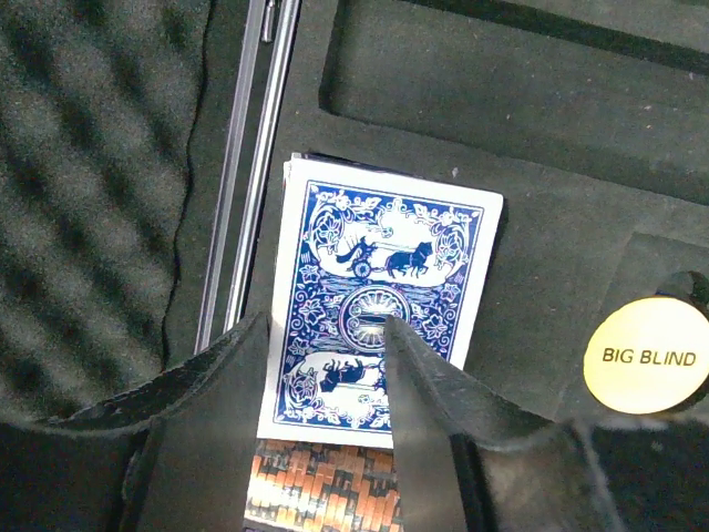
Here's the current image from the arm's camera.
<question>Estimate how far from the lens the yellow disc at [650, 356] is. (Unit: cm) A rough figure will do.</question>
<answer>approx. 18 cm</answer>
<question>Estimate how far from the lens the blue-backed card deck at [382, 255] is. (Unit: cm) A rough figure will do.</question>
<answer>approx. 15 cm</answer>
<question>Estimate how far from the lens point [501, 331] is. (Unit: cm) A rough figure will do.</question>
<answer>approx. 16 cm</answer>
<question>Estimate how far from the lens point [221, 118] is. (Unit: cm) A rough figure will do.</question>
<answer>approx. 15 cm</answer>
<question>Estimate how far from the lens point [329, 227] is. (Unit: cm) A rough figure will do.</question>
<answer>approx. 14 cm</answer>
<question>Estimate how far from the lens point [578, 453] is. (Unit: cm) A rough figure will do.</question>
<answer>approx. 3 cm</answer>
<question>Is point [440, 183] at less than 32 cm from the camera?</question>
<answer>yep</answer>
